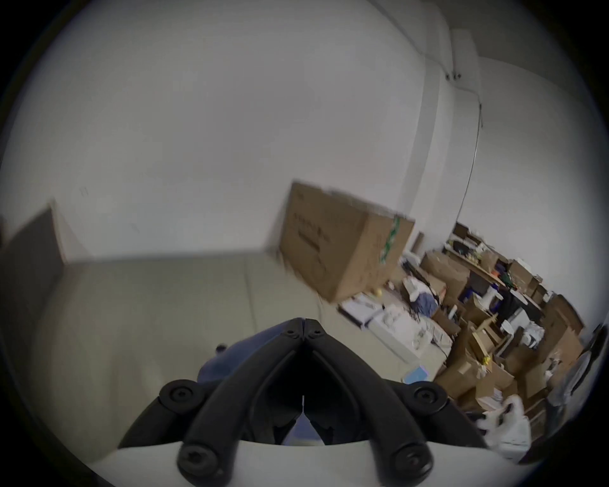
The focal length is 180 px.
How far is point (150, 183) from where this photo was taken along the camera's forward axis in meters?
0.63

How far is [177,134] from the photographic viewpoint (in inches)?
23.98

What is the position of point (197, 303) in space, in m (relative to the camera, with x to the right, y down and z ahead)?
(-0.423, 0.235, 0.606)

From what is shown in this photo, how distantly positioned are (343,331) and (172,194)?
1041mm

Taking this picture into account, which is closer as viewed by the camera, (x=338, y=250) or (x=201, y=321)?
(x=201, y=321)

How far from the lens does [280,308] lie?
738 millimetres

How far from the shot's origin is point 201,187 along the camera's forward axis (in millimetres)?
795

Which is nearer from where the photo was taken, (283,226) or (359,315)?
(359,315)

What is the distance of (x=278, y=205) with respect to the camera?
1036 mm

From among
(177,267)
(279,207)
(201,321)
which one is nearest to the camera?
(201,321)

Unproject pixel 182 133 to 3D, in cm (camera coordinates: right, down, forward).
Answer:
(-58.0, -52.9, 62.1)

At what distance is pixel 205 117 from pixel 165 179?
0.36m

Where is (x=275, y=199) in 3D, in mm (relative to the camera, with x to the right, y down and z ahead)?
(-171, -257, 1011)

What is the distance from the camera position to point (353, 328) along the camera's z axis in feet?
2.38

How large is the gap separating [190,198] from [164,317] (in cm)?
59.1

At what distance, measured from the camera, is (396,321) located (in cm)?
71.7

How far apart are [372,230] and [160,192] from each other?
39.66 inches

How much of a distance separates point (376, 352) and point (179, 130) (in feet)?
4.36

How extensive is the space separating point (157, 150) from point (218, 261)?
2.191ft

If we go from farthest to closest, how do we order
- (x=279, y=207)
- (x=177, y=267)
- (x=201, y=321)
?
(x=279, y=207), (x=177, y=267), (x=201, y=321)

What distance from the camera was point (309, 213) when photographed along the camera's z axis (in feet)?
2.89

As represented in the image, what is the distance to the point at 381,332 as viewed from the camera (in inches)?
26.34
